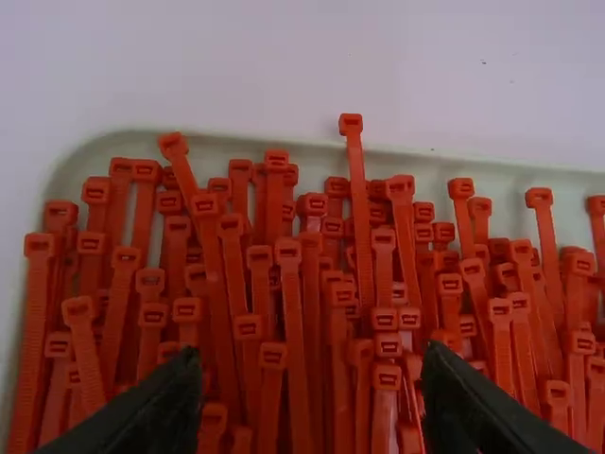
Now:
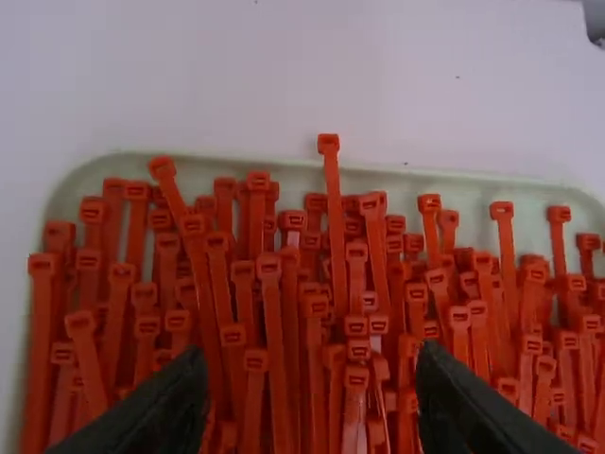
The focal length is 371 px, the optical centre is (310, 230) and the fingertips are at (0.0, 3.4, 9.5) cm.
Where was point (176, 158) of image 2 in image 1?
[188, 136]
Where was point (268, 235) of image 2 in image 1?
[287, 220]
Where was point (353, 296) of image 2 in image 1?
[380, 287]
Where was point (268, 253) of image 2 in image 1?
[287, 237]
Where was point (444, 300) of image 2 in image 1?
[481, 292]
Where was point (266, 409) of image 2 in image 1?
[284, 411]
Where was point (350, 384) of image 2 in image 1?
[379, 383]
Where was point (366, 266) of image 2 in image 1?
[393, 255]
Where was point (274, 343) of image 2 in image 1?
[294, 336]
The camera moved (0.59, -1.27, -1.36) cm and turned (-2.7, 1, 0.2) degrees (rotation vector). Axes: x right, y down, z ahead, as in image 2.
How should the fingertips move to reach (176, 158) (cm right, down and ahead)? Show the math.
In image 1: (188, 136)
Lens distortion: small
Corrected for the turn = (188, 136) rotated by (2.7, -1, -0.2) degrees = (179, 117)
Parallax in y = 117 - 158 = -41 px
Pixels from centre = 117 - 230 = -113 px
Depth = (focal length × move down - pixels from centre × move ahead) / parallax = (371 × (-1.27) - (-113) × (-1.36)) / (-41) = (-471.17 - 153.68) / (-41) = -624.85 / (-41) = 15.2 cm
Right of the camera = (x - centre x) × depth / focal length = (176 - 310) × 15.2 / 371 = -5.5 cm
Down from the camera = (y - centre y) × depth / focal length = (158 - 230) × 15.2 / 371 = -2.9 cm
From the fingertips = (right, down, depth) - fingertips = (-5.5, -2.9, 15.2) - (0.0, 3.4, 9.5) = (-5.5, -6.3, 5.7) cm
Is that point where the fingertips would close? no
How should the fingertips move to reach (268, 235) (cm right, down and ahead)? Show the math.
In image 1: (287, 220)
Lens distortion: small
Corrected for the turn = (287, 220) rotated by (2.7, -1, -0.2) degrees = (280, 203)
Parallax in y = 203 - 235 = -32 px
Pixels from centre = 203 - 230 = -27 px
Depth = (focal length × move down - pixels from centre × move ahead) / parallax = (371 × (-1.27) - (-27) × (-1.36)) / (-32) = (-471.17 - 36.72) / (-32) = -507.89 / (-32) = 15.9 cm
Right of the camera = (x - centre x) × depth / focal length = (268 - 310) × 15.9 / 371 = -1.8 cm
Down from the camera = (y - centre y) × depth / focal length = (235 - 230) × 15.9 / 371 = 0.2 cm
From the fingertips = (right, down, depth) - fingertips = (-1.8, 0.2, 15.9) - (0.0, 3.4, 9.5) = (-1.8, -3.2, 6.4) cm
Is that point where the fingertips would close? no
